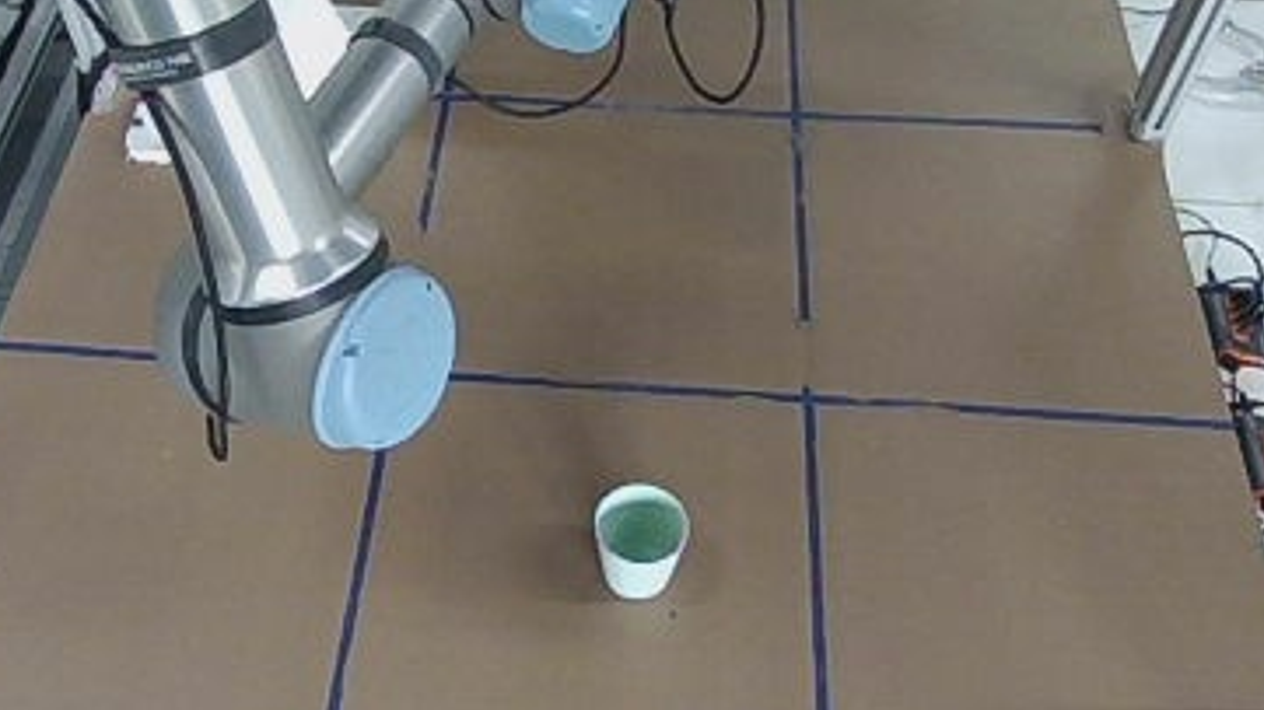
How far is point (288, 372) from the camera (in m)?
0.79
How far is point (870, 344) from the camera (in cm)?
127.6
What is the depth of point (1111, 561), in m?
1.14
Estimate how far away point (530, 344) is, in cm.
127.4
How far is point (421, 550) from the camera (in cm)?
114.2
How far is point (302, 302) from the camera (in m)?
0.76
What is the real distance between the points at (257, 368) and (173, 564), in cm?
40.1
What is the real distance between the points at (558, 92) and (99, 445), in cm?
64.8
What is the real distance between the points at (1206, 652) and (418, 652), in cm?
66.1
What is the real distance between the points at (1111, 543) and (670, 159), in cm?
60.9
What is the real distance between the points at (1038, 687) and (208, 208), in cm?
76.0
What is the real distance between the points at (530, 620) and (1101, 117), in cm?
88.8
